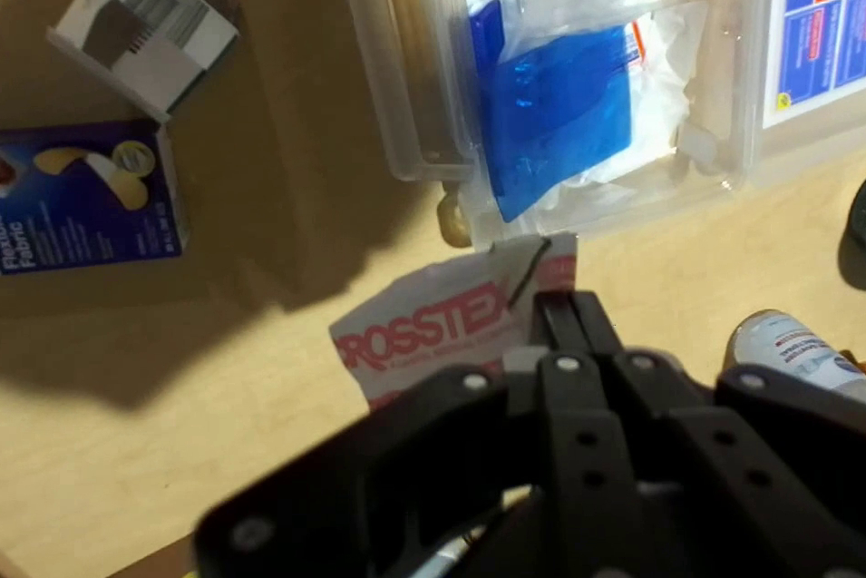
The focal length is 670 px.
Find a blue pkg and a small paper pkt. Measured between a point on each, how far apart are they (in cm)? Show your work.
Blue pkg: at (560, 111), depth ≈ 38.2 cm
Small paper pkt: at (437, 319), depth ≈ 17.9 cm
Difference across the image ≈ 12.3 cm
Depth difference = 38.2 − 17.9 = 20.3 cm
Distance = √(difference across the image² + depth difference²) = √(12.3² + 20.3²) = 23.7 cm
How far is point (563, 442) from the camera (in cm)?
9.6
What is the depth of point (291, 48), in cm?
36.1
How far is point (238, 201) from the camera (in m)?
0.40
